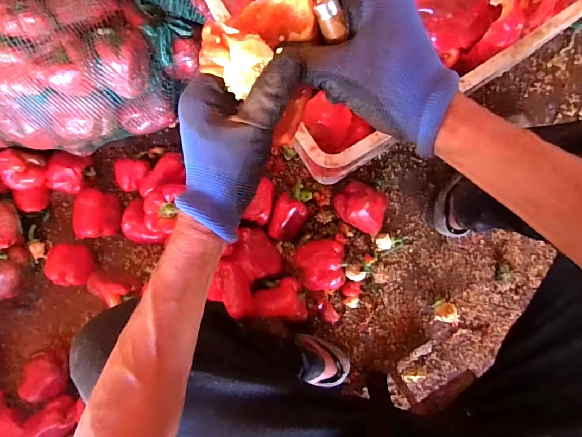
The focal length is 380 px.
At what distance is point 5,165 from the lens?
0.798 metres

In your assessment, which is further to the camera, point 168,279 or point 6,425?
point 6,425

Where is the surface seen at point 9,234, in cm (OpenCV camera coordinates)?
(-61.4, 3.5, 83.7)

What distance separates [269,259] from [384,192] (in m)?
0.279

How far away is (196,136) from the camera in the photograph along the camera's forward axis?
11.39 inches

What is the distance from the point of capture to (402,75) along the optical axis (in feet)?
0.820

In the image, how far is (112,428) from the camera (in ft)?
0.940

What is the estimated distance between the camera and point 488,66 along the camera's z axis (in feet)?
1.463

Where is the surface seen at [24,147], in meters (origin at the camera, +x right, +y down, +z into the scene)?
(-0.560, -0.149, 0.807)

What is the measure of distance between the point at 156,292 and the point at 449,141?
23.9 centimetres

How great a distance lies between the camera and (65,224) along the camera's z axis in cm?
92.5

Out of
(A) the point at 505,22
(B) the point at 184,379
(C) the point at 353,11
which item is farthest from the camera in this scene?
(A) the point at 505,22

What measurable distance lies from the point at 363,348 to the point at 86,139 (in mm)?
691

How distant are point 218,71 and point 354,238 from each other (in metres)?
0.552

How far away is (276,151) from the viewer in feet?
2.714

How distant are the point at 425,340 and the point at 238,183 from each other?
632 millimetres

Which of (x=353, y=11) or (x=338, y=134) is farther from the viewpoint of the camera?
(x=338, y=134)

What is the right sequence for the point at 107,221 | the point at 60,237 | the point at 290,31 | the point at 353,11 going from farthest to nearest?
1. the point at 60,237
2. the point at 107,221
3. the point at 290,31
4. the point at 353,11

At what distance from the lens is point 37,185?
84.6cm

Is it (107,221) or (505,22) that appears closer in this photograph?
(505,22)

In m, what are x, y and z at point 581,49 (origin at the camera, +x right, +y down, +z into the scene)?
(0.544, -0.316, 0.720)

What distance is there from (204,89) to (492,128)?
20.1cm

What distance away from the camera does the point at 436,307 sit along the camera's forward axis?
74.4 cm
